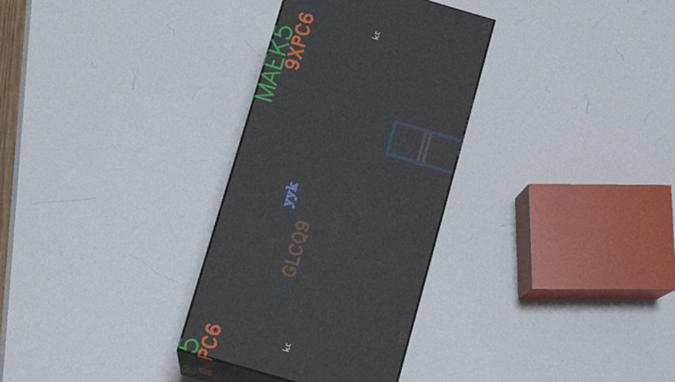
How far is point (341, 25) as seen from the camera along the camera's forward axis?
0.476 meters

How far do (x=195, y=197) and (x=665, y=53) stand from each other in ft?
0.572

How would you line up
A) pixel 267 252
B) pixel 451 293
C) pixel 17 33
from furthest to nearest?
pixel 17 33
pixel 451 293
pixel 267 252

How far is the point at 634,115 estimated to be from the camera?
56.0 centimetres

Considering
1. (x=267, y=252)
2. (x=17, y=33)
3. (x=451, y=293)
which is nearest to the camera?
(x=267, y=252)

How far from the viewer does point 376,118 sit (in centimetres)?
47.1

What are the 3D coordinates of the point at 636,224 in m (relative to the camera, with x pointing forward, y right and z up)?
(0.527, 0.099, -0.011)

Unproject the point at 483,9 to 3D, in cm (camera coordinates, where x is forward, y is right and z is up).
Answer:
(56.4, 5.2, 6.4)

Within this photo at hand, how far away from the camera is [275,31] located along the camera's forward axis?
47.4cm

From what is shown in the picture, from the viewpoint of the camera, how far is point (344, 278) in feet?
1.511

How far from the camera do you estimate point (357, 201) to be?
46.6cm

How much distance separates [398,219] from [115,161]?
0.122 metres

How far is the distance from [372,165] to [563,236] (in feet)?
0.289

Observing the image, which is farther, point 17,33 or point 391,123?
point 17,33

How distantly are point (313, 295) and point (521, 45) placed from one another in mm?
150

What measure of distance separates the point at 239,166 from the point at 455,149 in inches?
2.52

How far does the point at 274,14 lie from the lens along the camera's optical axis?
1.827 feet

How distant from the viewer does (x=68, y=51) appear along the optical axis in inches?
21.59

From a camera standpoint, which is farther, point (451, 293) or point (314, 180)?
point (451, 293)

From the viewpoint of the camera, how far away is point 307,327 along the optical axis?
1.499 ft

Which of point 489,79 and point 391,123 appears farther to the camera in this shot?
point 489,79

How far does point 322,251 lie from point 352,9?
0.074 m

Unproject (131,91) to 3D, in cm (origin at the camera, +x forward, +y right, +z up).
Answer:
(54.7, -7.1, 3.4)
